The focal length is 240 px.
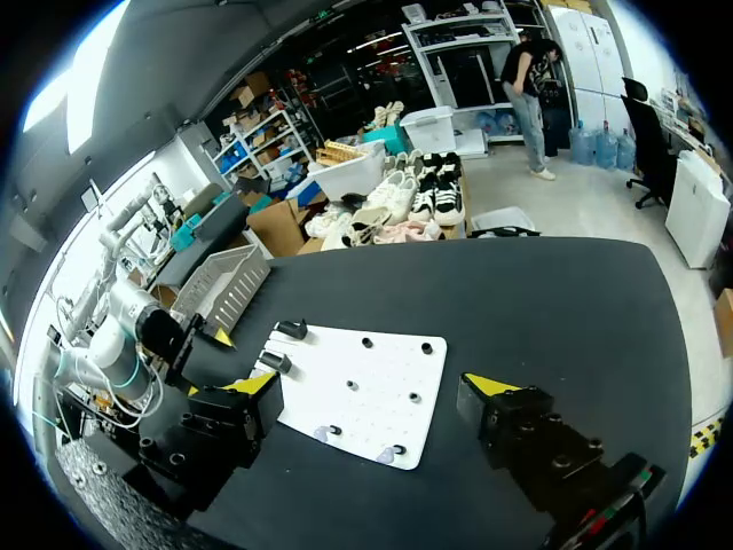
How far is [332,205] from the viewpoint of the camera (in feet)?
3.679

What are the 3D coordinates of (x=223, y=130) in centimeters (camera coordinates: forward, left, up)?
(352.6, 306.5, 328.3)

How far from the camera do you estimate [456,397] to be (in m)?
0.231

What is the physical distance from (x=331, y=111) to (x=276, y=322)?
3.877 m

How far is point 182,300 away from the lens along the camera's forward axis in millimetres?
619

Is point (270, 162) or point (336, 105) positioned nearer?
point (336, 105)

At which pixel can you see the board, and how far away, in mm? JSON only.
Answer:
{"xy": [356, 397], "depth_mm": 270}

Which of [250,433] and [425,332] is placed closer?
[250,433]

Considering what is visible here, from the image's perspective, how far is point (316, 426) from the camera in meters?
0.260

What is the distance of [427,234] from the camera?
2.265 feet

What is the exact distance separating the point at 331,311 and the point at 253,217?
152.7cm

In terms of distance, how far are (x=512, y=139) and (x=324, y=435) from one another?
10.265ft

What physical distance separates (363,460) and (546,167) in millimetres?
2695

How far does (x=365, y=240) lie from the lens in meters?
0.876

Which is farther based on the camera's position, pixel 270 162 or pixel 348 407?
pixel 270 162

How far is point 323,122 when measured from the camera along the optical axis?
10.053 feet

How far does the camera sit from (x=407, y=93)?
2511mm

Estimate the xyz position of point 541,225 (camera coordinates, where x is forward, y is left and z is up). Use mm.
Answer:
(1327, -1169, 432)
